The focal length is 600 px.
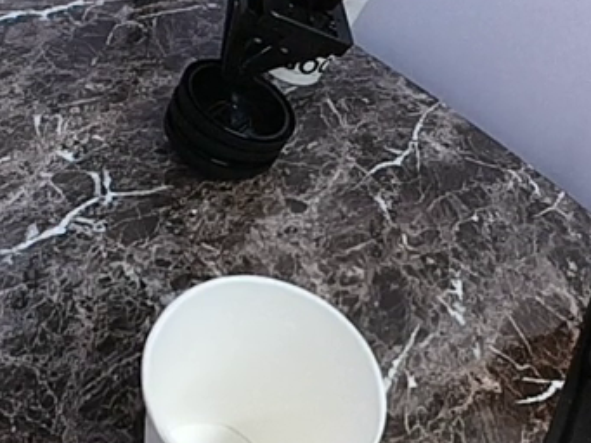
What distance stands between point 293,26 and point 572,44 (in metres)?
0.404

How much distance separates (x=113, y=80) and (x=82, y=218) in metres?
0.160

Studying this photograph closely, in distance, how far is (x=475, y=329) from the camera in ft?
1.348

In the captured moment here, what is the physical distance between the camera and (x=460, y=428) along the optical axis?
0.345 meters

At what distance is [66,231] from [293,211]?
6.38 inches

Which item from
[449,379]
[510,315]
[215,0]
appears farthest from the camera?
[215,0]

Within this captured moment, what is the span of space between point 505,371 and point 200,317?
258 millimetres

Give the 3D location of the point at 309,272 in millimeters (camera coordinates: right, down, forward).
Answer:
(9, 34, 394)

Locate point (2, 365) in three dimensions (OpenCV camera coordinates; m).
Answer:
(-0.152, 0.072, 0.276)

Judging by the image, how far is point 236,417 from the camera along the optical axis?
0.930 feet

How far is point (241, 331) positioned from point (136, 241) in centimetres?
15.1

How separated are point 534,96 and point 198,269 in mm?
482

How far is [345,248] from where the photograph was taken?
0.422m

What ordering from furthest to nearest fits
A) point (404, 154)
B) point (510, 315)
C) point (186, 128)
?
1. point (404, 154)
2. point (510, 315)
3. point (186, 128)

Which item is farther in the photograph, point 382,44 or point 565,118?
point 382,44

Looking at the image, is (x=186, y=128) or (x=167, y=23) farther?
(x=167, y=23)

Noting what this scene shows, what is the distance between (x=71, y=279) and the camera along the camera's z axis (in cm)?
32.8

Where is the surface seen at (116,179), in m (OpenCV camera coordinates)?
(-0.122, -0.030, 0.396)

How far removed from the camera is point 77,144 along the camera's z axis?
1.333 feet

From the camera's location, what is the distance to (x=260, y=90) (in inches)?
17.62

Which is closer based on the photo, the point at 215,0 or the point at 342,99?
the point at 342,99

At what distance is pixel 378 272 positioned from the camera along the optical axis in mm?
418

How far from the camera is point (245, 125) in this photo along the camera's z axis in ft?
1.441
